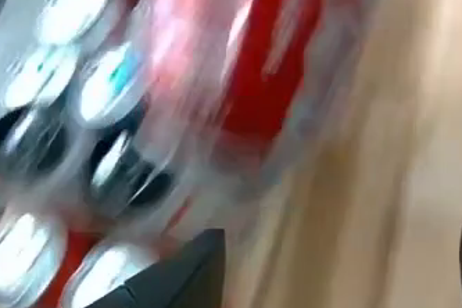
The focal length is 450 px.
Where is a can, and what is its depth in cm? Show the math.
Location: (117, 260)
Endpoints: (61, 297), (139, 245)
Size in pixels = sqrt((139 - 61)^2 + (297 - 245)^2) = 94 px
Physical size: about 5.5 cm
Depth = focal length * physical size / size in pixels = 450 * 5.5 / 94 = 26.3 cm
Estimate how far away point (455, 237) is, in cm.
9.7
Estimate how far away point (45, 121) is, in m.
0.25
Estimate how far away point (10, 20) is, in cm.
183.8
